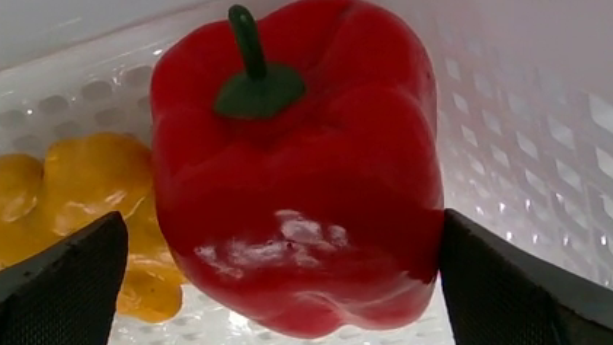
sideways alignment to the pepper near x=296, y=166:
0.4 cm right
